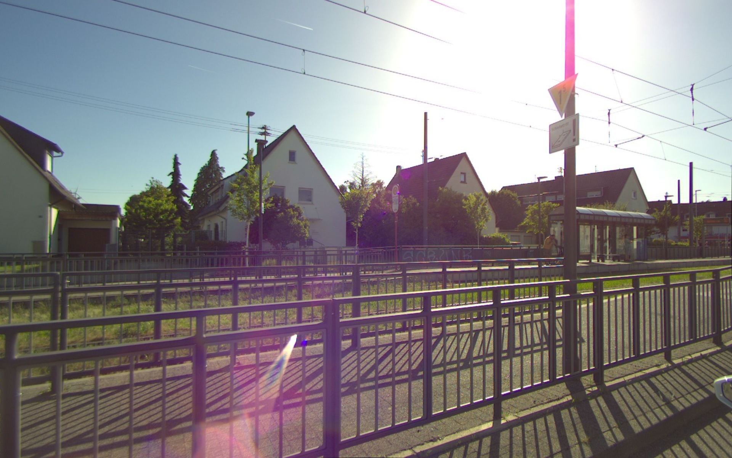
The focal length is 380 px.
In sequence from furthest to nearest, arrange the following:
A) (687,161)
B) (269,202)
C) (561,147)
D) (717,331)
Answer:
(687,161) > (269,202) > (717,331) > (561,147)

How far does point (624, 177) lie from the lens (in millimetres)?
54495

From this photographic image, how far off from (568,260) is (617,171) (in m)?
63.2

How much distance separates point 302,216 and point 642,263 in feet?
68.1

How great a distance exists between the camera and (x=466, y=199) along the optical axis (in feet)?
91.7

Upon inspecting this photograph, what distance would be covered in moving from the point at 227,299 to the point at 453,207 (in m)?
23.6

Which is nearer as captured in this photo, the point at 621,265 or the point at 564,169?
the point at 564,169

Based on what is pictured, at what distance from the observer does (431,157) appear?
42.8 m

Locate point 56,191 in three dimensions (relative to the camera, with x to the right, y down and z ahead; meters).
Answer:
(-18.15, -2.28, 21.80)

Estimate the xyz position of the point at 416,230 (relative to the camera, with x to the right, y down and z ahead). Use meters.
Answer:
(3.78, -0.09, 29.68)

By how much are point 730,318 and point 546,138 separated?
4.39 meters

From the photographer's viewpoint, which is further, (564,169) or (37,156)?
(37,156)

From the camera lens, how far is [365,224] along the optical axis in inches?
1336

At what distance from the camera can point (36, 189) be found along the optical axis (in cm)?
2110

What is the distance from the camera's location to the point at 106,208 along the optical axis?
31.0m

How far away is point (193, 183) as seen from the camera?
4991 centimetres

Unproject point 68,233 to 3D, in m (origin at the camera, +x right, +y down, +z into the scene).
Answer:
(-20.71, 0.13, 25.88)

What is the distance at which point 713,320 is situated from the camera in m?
5.13

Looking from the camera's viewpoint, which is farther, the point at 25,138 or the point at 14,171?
the point at 25,138

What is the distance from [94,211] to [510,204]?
55405 millimetres

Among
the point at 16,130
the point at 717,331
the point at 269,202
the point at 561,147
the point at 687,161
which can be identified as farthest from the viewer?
the point at 687,161

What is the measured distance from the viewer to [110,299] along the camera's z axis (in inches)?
339

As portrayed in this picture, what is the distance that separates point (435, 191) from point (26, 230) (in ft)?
97.8
